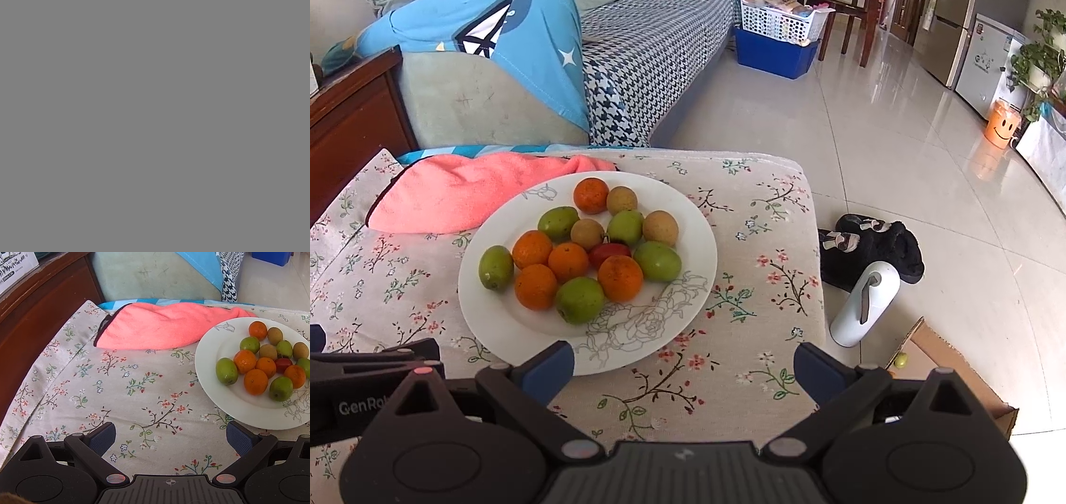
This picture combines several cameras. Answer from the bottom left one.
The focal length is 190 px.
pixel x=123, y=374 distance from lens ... 294mm.
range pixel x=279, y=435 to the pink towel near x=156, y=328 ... 247mm.
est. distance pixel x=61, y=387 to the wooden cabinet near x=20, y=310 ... 173mm.
